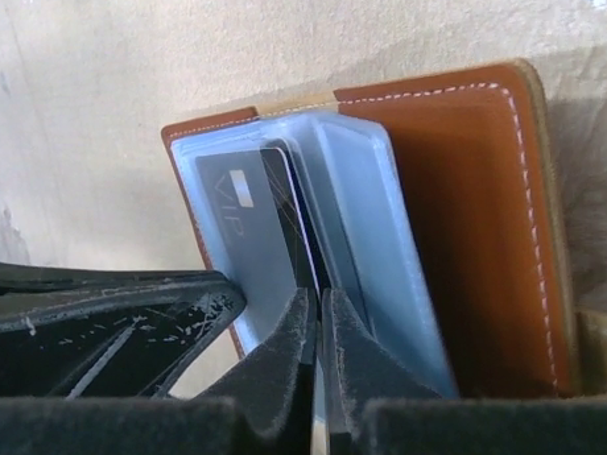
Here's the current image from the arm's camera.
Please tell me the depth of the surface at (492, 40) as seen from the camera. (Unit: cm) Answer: 11.1
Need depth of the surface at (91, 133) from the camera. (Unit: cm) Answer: 28.1
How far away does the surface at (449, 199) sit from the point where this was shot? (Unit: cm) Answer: 11.2
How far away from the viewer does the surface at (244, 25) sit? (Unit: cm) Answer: 16.7
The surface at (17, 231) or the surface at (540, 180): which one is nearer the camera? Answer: surface at (540, 180)
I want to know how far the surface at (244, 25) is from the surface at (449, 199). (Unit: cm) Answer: 8.9
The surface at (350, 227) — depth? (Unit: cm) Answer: 13.4
